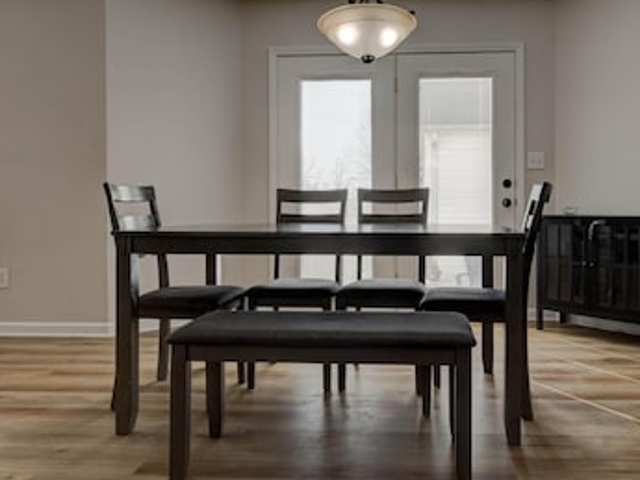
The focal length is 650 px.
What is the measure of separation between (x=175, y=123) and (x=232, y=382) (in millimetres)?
2121

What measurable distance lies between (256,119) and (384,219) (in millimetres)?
1873

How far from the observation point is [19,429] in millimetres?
2577

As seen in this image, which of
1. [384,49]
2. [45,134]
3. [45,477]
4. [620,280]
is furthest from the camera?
[45,134]

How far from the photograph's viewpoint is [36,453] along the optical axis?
2.32 metres

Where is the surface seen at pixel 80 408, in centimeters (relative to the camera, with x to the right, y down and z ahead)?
(-95, 68, 280)

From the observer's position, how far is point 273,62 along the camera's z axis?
15.8ft

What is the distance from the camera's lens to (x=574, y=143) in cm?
434

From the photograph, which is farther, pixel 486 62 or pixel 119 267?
pixel 486 62

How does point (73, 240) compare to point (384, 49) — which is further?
point (73, 240)

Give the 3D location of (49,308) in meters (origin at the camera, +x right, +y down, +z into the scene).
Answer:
(-1.70, 0.43, 4.41)

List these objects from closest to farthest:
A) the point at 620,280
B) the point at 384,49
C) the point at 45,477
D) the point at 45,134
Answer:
the point at 45,477 → the point at 384,49 → the point at 620,280 → the point at 45,134

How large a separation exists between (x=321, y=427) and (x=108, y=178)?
8.17 ft

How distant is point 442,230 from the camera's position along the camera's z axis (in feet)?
7.65

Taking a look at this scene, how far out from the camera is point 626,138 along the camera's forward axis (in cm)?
397

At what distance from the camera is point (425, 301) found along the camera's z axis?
99.7 inches

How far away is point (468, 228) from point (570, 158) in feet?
7.64

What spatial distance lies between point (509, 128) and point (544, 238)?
0.87 meters

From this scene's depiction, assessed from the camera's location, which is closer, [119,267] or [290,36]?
[119,267]

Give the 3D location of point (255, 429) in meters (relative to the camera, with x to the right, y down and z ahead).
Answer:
(-0.23, 0.69, 2.47)

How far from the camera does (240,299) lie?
9.35 ft

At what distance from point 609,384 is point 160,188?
3.04 meters

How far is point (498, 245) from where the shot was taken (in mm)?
2155
